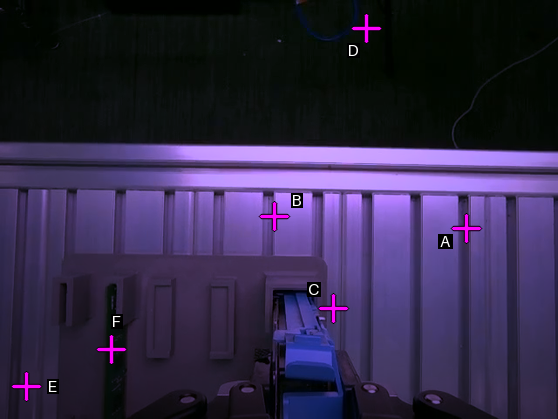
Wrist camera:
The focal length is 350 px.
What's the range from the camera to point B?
The depth of point B is 10.9 inches.
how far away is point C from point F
Point C lies at a distance from point F of about 6.6 inches.
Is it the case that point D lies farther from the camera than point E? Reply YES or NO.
YES
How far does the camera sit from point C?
The estimated depth of point C from the camera is 10.8 inches.
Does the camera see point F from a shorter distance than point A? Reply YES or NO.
YES
